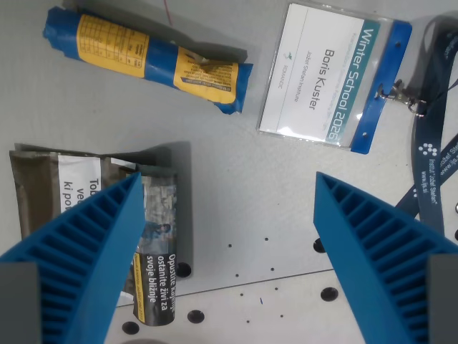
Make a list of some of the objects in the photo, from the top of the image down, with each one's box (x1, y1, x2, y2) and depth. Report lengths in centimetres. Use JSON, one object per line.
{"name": "blue plastic bag roll", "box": [43, 7, 253, 114], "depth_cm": 30.7}
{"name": "dark blue lanyard", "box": [396, 31, 458, 234], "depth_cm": 38.0}

